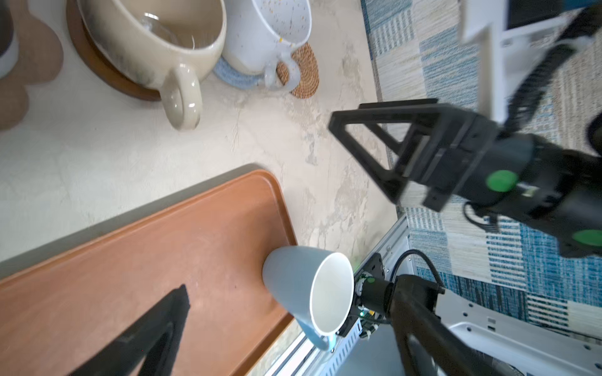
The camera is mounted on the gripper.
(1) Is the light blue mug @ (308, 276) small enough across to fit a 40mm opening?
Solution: No
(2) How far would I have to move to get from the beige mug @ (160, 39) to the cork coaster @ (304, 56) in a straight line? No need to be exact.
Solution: 287mm
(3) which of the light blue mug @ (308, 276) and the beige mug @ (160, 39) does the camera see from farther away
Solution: The light blue mug
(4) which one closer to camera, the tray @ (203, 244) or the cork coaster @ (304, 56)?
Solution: The tray
